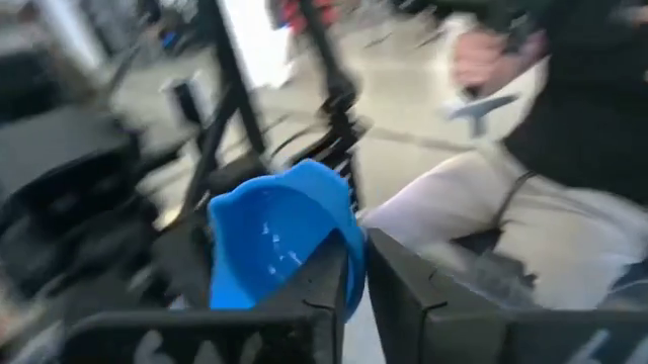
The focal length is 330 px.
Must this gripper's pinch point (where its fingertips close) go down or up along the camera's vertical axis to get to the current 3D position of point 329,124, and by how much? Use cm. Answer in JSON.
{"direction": "up", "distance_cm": 16.4}

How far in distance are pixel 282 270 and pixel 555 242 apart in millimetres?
842

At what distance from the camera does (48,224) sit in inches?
6.09

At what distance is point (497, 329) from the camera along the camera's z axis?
36mm

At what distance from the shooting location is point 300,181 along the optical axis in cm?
10.6

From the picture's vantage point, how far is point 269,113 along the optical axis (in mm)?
3578

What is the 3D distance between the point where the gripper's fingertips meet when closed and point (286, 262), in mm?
30

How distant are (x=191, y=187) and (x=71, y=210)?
15.52 inches

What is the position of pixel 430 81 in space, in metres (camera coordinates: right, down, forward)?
(1.195, -1.199, 3.764)

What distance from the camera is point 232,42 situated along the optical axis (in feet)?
1.71

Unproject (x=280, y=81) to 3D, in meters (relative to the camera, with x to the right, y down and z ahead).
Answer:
(-0.613, -1.386, 4.361)

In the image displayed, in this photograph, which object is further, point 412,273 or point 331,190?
point 331,190

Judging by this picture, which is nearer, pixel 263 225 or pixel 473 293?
pixel 473 293

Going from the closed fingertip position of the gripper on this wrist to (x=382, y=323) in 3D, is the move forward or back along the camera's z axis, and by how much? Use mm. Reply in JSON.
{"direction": "back", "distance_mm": 29}

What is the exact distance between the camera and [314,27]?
27.14 inches

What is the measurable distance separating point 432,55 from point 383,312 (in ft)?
14.69

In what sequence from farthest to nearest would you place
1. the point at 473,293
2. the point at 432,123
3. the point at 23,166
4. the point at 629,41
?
the point at 432,123 > the point at 629,41 > the point at 23,166 > the point at 473,293

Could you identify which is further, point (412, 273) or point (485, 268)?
point (485, 268)

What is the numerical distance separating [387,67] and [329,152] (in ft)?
13.39

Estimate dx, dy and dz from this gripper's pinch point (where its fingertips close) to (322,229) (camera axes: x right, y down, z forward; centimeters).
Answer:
(-1.2, -0.4, 0.5)

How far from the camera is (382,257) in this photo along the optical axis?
3.25 inches

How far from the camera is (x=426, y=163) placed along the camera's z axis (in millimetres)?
2404

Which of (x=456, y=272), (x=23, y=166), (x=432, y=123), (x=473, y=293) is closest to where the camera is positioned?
(x=473, y=293)

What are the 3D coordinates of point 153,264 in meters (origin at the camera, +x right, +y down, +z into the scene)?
(-0.090, 0.041, 0.169)

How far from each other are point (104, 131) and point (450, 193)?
894mm

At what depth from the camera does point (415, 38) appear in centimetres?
456.9

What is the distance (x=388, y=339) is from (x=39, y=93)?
22.0 centimetres
